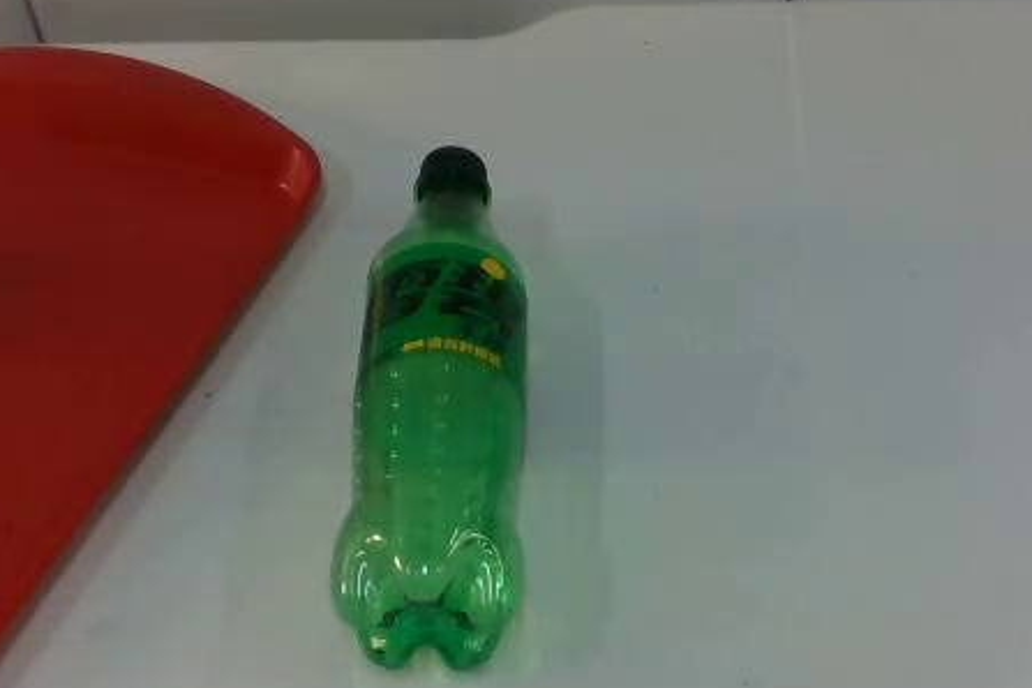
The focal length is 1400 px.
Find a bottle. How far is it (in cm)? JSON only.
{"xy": [425, 571], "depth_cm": 44.0}
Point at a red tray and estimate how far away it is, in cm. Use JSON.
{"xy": [86, 211], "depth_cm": 63.3}
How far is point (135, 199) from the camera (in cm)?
63.6
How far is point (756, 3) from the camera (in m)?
0.727
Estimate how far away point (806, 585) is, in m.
0.487
